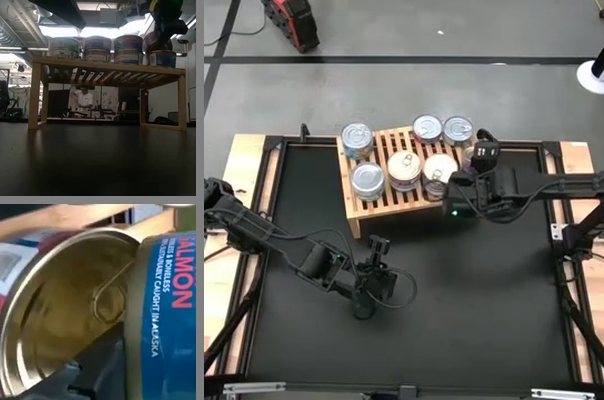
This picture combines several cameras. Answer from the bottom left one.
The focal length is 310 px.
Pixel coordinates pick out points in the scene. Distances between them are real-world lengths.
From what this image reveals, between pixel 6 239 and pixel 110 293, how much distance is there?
0.06 m

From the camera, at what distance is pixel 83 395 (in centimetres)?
6.5

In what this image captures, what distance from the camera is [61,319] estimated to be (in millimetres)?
120

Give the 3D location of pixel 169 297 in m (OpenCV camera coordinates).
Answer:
(0.021, -0.001, 0.087)

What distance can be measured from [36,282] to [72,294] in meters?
0.01

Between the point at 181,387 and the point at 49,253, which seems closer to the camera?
the point at 181,387

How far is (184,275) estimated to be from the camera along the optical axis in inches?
3.46

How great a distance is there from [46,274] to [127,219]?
0.09 m

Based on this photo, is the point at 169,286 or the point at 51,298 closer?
the point at 169,286

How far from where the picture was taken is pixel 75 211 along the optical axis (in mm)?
165

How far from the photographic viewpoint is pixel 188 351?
3.22 inches

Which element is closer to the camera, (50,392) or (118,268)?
(50,392)

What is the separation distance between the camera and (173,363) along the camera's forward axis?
8.4 centimetres

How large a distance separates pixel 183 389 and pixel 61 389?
0.04 meters

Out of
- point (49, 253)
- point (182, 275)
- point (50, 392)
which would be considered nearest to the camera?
point (50, 392)

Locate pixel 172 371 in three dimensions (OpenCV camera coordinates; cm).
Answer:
(2.1, 1.9, 8.4)

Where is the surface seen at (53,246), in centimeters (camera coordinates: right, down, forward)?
(-1.6, -2.0, 11.8)

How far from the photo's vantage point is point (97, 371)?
2.91 inches

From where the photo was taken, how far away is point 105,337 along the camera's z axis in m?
0.10

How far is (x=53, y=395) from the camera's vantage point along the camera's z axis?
65 mm

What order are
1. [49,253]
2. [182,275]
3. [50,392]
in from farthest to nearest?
1. [49,253]
2. [182,275]
3. [50,392]

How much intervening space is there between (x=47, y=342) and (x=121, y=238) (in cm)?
4.9

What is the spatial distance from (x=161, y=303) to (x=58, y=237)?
53 millimetres
